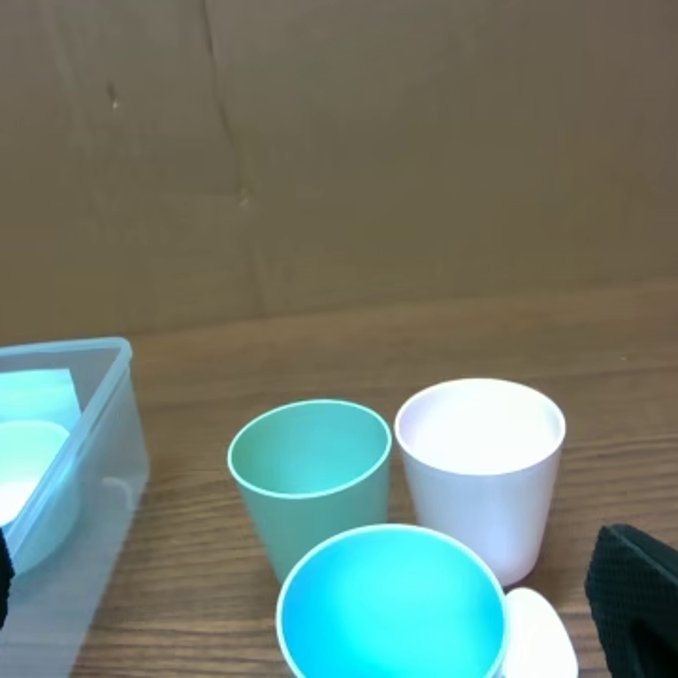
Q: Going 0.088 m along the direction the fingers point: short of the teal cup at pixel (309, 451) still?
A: yes
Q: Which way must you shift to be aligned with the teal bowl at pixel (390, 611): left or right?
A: With respect to the fingers, the teal bowl at pixel (390, 611) is located on the right.
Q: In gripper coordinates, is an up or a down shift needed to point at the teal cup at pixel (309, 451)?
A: To aim directly at the teal cup at pixel (309, 451), the end effector must shift, in its own frame, down.
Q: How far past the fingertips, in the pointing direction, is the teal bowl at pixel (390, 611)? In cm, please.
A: The fingertips would draw level with the teal bowl at pixel (390, 611) after a forward move of 10.4 cm.
